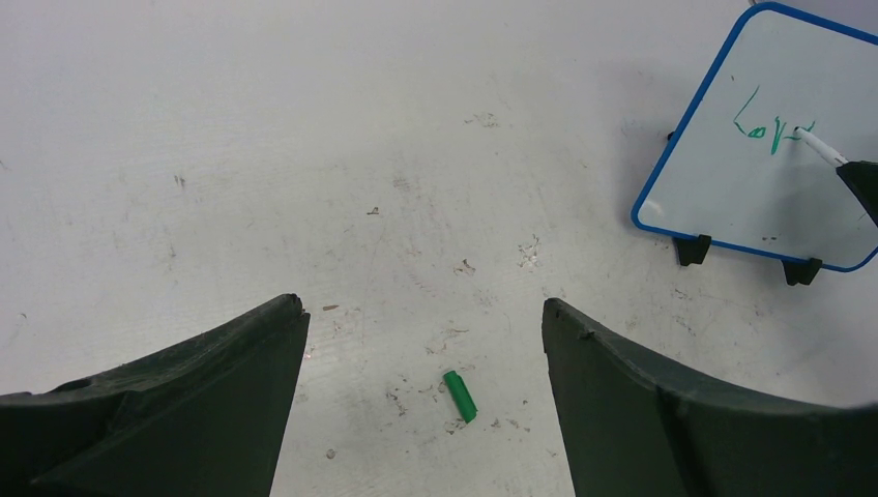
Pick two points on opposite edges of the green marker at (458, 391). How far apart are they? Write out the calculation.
True span ≈ 4.3 cm
Edge pixels: (449, 372), (473, 420)
Apparent span = √((473 − 449)² + (420 − 372)²) = 54 px
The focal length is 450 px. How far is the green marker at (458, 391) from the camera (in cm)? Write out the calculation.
Distance = focal length × true span ÷ apparent span = 450 × 4.3 ÷ 54 = 35.8 cm
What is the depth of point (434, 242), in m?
0.404
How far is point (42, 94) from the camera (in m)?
0.341
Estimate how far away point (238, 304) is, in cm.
34.1
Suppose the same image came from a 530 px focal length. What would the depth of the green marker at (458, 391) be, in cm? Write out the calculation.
Distance = focal length × true span ÷ apparent span = 530 × 4.3 ÷ 54 = 42.2 cm
